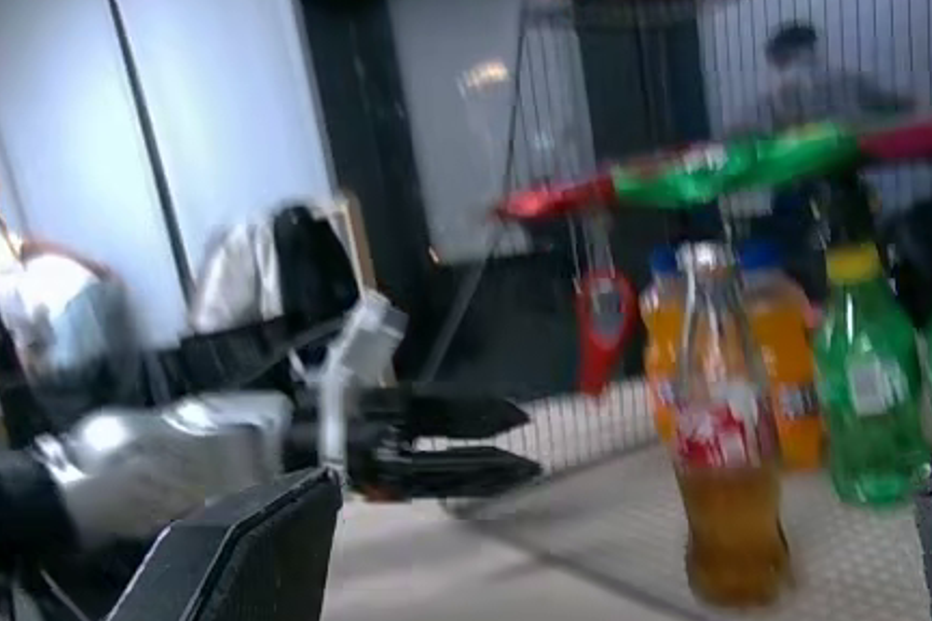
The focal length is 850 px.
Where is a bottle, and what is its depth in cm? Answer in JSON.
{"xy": [725, 421], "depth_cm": 39.2}
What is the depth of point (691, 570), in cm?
41.8
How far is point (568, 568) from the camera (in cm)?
48.8
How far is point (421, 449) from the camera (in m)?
0.487
